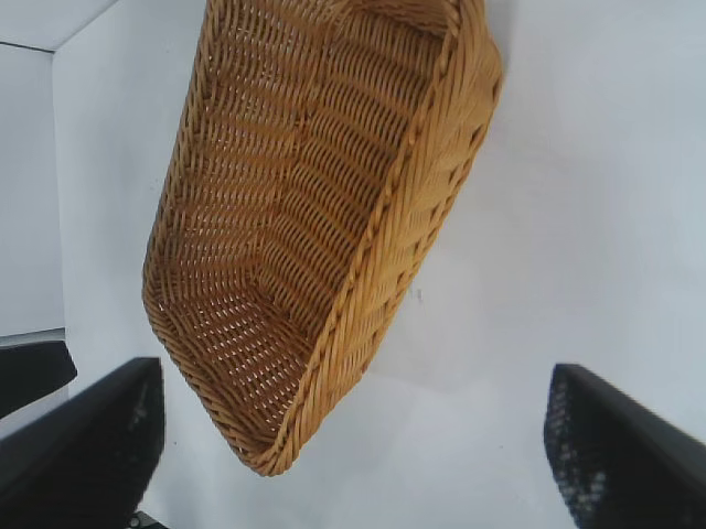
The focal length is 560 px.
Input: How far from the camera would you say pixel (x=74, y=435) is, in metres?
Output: approx. 0.086 metres
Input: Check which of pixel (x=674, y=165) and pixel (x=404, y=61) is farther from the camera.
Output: pixel (x=404, y=61)
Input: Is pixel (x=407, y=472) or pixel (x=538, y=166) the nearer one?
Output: pixel (x=538, y=166)
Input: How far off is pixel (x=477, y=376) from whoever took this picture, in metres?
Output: approx. 0.298 metres
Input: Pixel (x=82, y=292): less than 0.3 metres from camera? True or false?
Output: false
